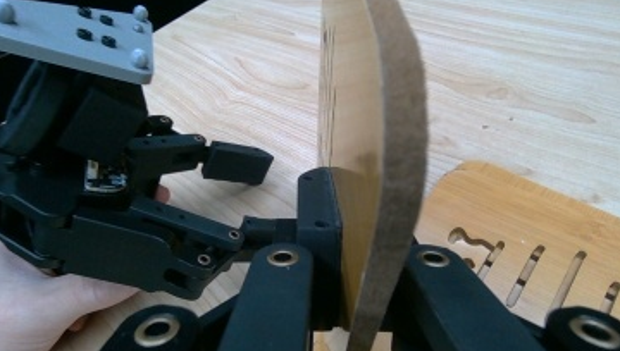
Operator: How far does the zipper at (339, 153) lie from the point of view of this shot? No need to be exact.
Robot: No zipper in view, so I can't say.
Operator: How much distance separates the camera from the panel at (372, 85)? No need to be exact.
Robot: About 5 cm
